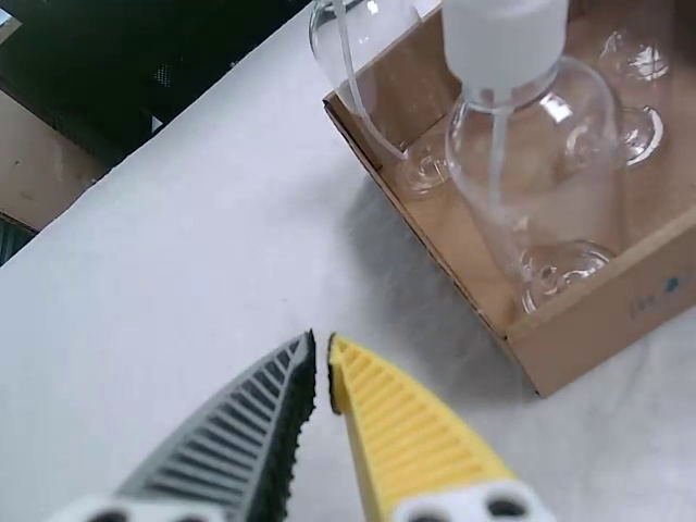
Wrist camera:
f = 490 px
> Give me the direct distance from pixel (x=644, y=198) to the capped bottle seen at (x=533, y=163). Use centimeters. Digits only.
9.4
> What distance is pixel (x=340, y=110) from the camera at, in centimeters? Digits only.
19.7
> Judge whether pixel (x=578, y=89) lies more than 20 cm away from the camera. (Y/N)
N.
